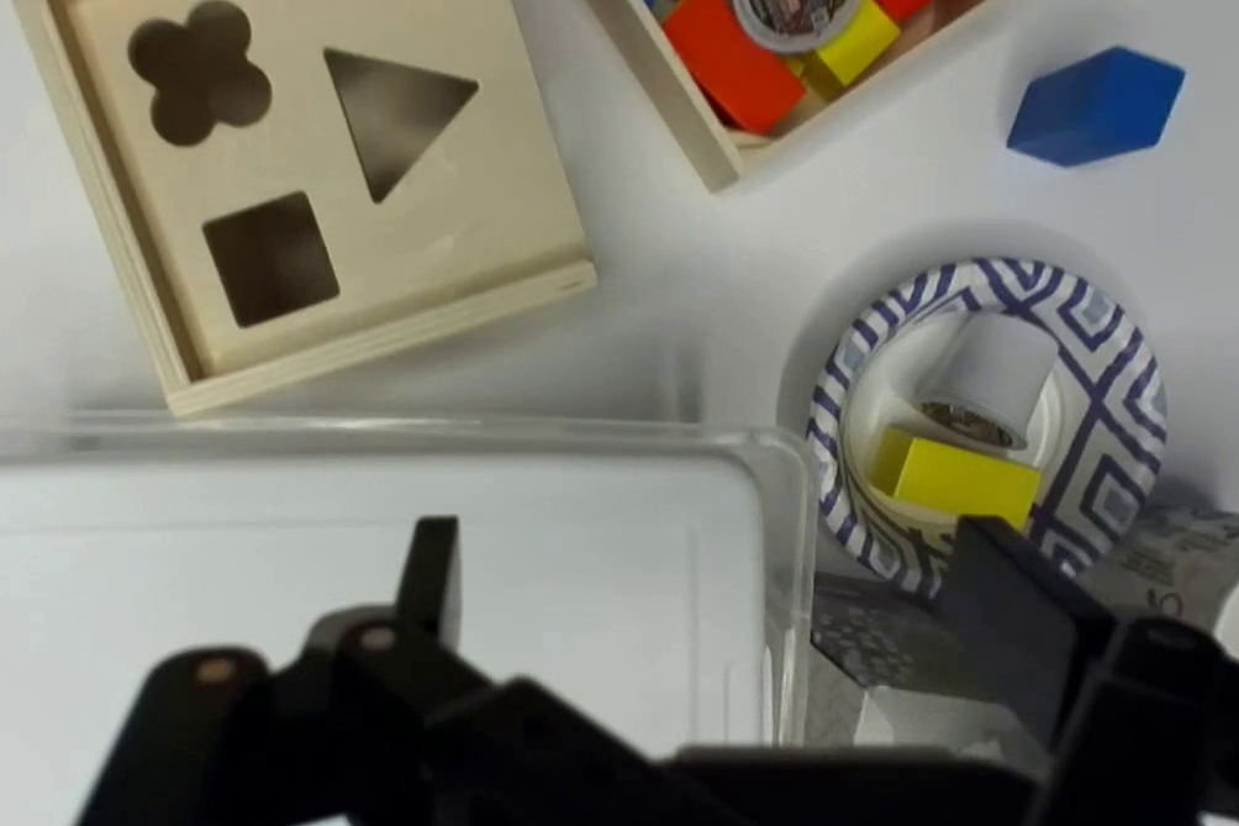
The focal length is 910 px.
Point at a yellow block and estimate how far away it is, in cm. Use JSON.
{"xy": [937, 477], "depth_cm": 39.1}
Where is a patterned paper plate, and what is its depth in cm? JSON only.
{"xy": [1101, 442], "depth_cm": 38.4}
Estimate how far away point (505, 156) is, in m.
0.273
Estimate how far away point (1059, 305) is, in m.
0.373
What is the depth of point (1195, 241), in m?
0.374
